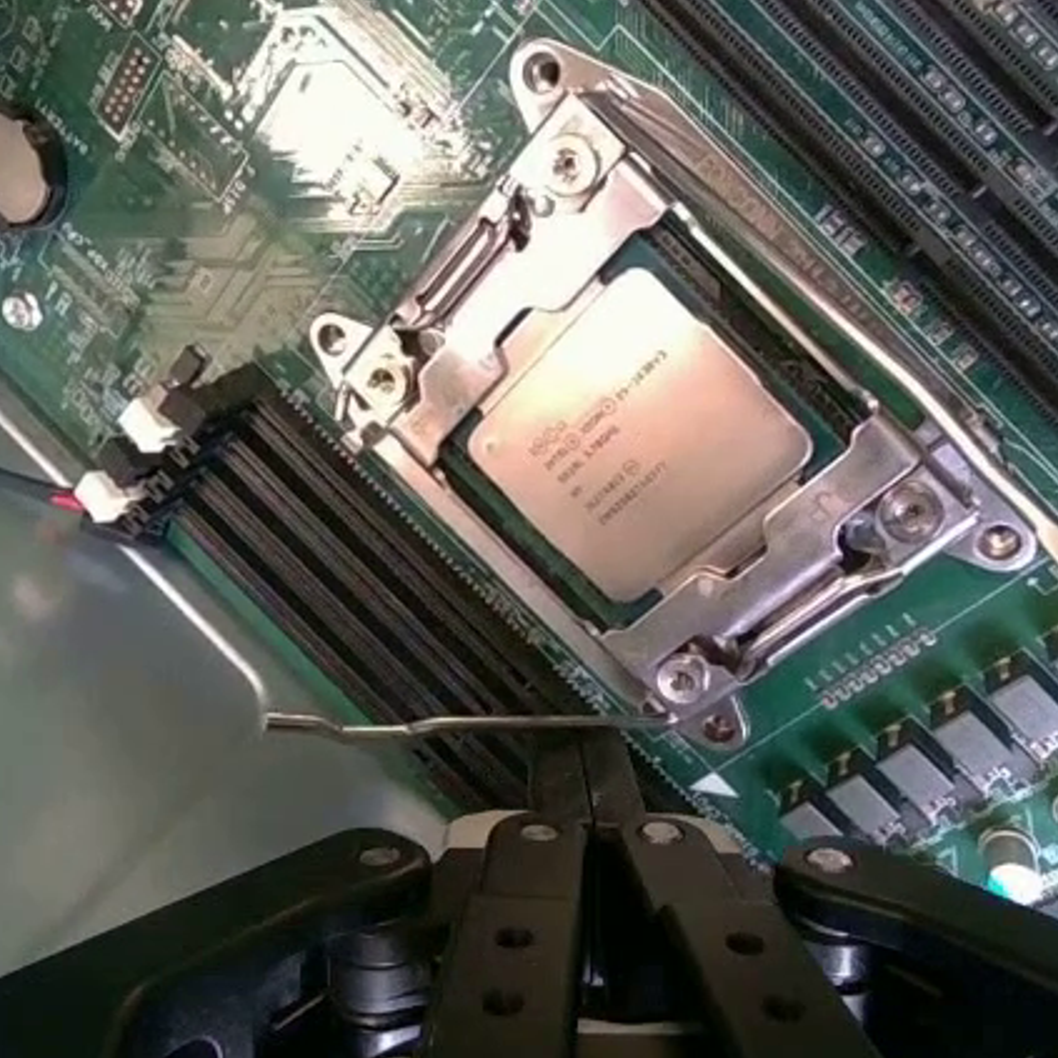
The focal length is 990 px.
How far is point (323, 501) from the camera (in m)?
0.185
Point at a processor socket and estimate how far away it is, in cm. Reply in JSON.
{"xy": [704, 426], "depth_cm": 14.6}
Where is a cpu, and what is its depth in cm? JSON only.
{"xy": [641, 456], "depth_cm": 15.1}
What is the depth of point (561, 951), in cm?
8.5
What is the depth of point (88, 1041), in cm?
7.3
